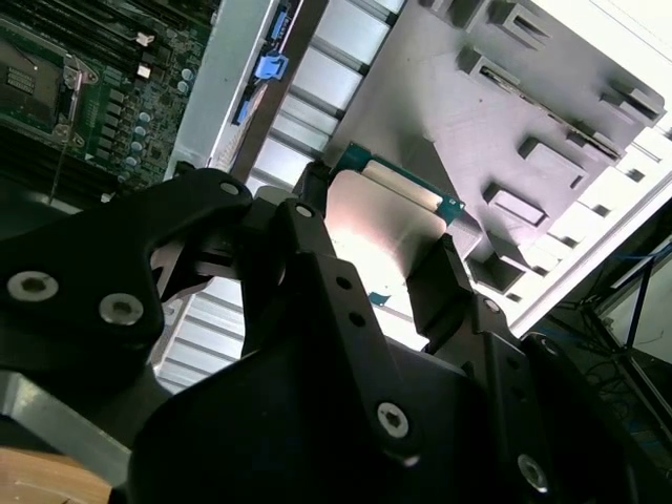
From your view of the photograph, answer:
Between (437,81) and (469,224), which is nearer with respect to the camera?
(469,224)

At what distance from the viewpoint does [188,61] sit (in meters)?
0.300

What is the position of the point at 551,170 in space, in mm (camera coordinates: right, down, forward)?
(183, -66, 348)

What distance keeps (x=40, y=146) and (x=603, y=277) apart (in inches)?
60.62

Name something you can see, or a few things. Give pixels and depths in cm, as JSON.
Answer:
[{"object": "cpu", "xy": [383, 225], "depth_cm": 15.3}]

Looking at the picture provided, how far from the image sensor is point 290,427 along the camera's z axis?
0.215ft

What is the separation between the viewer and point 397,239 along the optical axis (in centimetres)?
15.4

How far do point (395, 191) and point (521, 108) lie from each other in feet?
0.758

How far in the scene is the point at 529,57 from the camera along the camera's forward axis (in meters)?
0.305

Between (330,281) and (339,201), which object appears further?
(339,201)

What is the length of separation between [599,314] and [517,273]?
3.969 feet

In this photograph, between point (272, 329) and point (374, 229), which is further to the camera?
point (374, 229)

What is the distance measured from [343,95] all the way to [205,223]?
10.00 inches

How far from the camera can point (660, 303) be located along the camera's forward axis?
131.5 cm

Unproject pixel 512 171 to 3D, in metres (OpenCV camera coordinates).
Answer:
(0.153, -0.066, 0.356)

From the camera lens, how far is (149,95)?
1.022ft

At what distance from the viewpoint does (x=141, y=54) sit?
283 mm

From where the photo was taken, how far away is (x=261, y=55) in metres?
0.180
